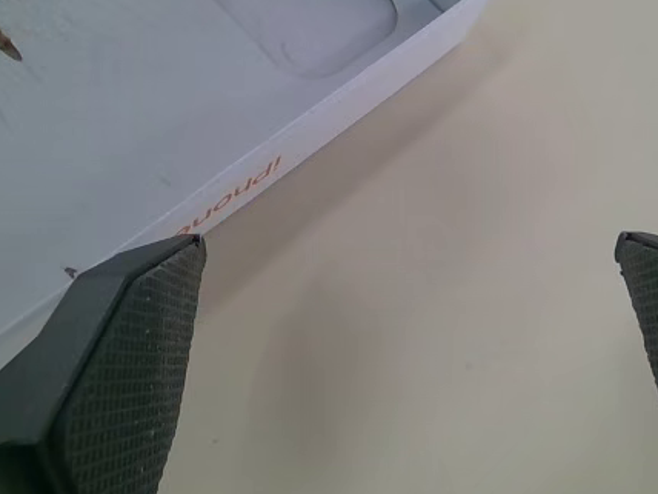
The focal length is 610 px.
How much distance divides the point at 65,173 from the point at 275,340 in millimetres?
66

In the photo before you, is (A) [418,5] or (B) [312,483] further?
(A) [418,5]

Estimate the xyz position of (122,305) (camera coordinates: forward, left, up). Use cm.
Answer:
(7.1, 2.4, -0.7)

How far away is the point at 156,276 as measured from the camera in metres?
0.081

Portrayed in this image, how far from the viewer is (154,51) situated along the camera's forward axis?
16.7 centimetres

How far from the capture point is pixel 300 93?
170 millimetres

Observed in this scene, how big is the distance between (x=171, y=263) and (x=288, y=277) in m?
0.066

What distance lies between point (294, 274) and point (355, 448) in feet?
0.143

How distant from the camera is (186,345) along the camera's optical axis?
9.4 centimetres

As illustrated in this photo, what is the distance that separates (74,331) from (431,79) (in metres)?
0.143

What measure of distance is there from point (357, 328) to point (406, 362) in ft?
0.048

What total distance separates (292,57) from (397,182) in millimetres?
47

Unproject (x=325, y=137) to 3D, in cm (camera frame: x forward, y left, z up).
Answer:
(16.2, 0.1, 2.9)

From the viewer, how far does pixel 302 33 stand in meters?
0.177

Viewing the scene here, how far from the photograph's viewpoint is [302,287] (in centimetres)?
15.2

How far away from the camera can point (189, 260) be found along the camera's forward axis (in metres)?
0.096

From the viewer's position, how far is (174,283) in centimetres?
8.8

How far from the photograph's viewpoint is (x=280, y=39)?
0.575 ft

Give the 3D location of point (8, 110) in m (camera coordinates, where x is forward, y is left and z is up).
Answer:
(0.154, 0.080, 0.035)
